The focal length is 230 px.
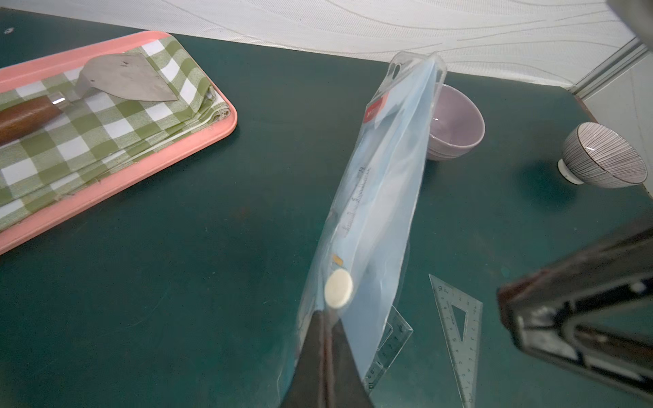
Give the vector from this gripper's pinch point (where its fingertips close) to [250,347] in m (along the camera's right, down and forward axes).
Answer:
(-0.068, 0.080, 0.116)

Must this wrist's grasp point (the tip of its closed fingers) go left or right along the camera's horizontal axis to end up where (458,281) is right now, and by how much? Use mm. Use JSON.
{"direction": "right", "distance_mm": 164}

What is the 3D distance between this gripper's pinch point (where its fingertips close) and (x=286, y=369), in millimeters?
154

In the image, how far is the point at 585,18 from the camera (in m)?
0.43

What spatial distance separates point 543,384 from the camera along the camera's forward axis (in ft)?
0.80

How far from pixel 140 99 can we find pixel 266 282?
0.867 feet

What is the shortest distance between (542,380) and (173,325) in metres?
0.38

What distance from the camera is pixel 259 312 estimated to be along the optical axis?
22.5 cm

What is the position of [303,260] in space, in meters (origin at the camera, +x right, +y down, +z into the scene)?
(-0.022, 0.065, 0.253)

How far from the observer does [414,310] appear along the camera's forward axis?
0.25 m

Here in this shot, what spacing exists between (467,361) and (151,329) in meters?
0.31

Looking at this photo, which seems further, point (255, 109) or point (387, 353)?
point (255, 109)

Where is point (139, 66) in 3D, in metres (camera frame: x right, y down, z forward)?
(-0.246, -0.165, 0.305)

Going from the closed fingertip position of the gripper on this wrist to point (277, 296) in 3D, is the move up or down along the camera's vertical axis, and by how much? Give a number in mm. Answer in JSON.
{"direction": "down", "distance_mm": 44}

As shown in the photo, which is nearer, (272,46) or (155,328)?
(155,328)

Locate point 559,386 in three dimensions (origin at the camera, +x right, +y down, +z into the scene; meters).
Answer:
(0.255, 0.190, 0.246)

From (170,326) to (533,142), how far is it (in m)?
0.60

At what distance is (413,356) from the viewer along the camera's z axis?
0.23 metres

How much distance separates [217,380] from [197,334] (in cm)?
4.1

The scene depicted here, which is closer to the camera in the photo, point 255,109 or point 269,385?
point 269,385

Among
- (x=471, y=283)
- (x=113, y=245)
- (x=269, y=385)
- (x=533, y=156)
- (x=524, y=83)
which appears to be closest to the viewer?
(x=269, y=385)

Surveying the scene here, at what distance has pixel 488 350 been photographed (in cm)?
24.9

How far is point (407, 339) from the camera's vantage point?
239 millimetres

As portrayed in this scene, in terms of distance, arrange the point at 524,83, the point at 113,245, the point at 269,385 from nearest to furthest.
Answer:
the point at 269,385, the point at 113,245, the point at 524,83

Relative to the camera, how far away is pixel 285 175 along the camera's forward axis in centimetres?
29.7

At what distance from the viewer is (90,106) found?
10.91 inches

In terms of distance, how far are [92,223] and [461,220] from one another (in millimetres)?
433
